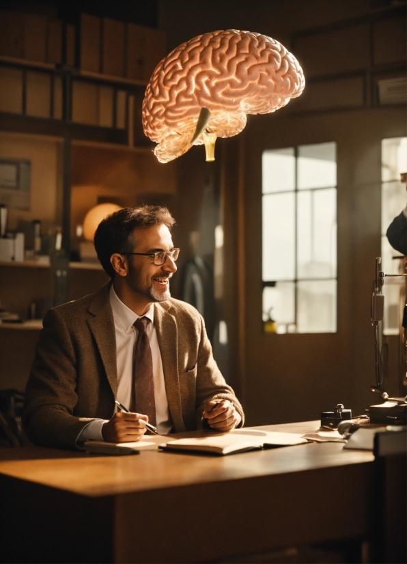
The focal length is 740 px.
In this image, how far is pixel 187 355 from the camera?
2412 millimetres

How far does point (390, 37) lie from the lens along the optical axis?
4488 millimetres

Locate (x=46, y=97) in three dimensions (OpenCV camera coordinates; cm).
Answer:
(-95, -111, 445)

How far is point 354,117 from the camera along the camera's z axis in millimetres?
4180

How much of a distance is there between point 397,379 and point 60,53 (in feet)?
9.06

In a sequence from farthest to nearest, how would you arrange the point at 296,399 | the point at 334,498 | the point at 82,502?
the point at 296,399 → the point at 334,498 → the point at 82,502

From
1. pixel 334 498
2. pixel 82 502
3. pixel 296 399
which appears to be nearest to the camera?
pixel 82 502

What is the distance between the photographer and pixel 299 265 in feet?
14.6

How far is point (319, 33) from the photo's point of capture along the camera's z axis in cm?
476

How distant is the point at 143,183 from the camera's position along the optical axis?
187 inches

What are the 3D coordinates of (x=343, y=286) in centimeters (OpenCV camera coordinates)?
(79, 3, 419)

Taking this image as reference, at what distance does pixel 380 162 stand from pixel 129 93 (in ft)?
5.59

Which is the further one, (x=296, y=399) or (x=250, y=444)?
(x=296, y=399)

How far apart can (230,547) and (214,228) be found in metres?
3.52

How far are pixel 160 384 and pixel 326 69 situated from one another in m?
3.04

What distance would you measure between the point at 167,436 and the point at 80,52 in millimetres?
3155

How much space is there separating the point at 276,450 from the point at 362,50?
11.3 ft

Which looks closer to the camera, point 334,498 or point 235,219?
point 334,498

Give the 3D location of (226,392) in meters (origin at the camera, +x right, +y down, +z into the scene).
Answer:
(0.08, 0.37, 2.46)

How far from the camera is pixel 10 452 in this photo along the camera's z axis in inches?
69.8

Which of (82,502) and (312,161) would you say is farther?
(312,161)

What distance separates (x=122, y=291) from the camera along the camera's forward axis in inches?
96.0

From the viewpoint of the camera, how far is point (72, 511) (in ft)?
4.12
